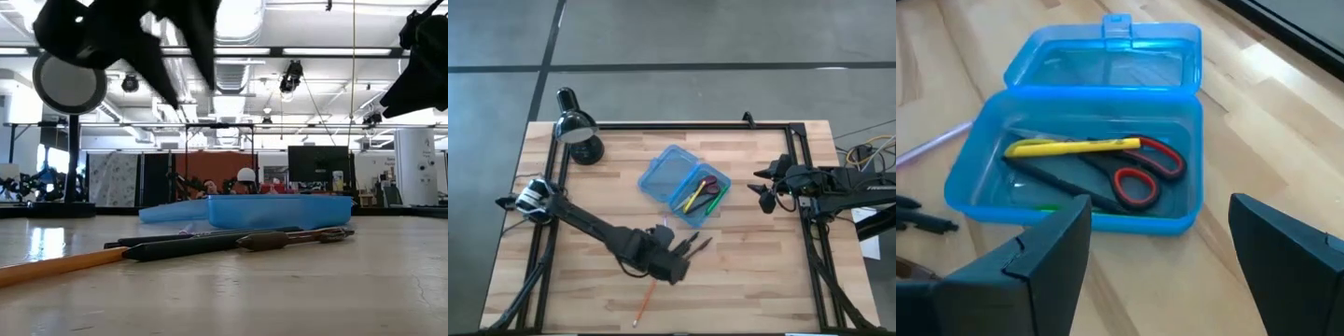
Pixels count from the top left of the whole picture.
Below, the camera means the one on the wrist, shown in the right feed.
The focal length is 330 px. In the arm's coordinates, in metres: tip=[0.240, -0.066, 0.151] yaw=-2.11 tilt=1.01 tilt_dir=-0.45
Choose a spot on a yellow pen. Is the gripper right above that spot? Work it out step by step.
Yellow pen: pixel (1074, 148)
Where the gripper would land: (1183, 315)
Error right in the picture ≈ -0.091 m
Error up in the picture ≈ 0.142 m
Picture right, in the arm's axes = (cos(yaw), sin(yaw)) = (cos(-2.11), sin(-2.11)) = (-0.513, -0.858)
Picture up, in the arm's axes = (-sin(yaw), cos(yaw)) = (0.858, -0.513)
Move = error right · picture right + error up · picture up = -0.091 · (-0.513, -0.858) + 0.142 · (0.858, -0.513) = (0.169, 0.005) m
Target = tip + move = (0.240, -0.066) + (0.169, 0.005) = (0.409, -0.061) m
Distance to move = √(0.169² + 0.005²) = 0.169 m
Lined up (within 0.02 m)? 0.169 ≥ 0.02, so no
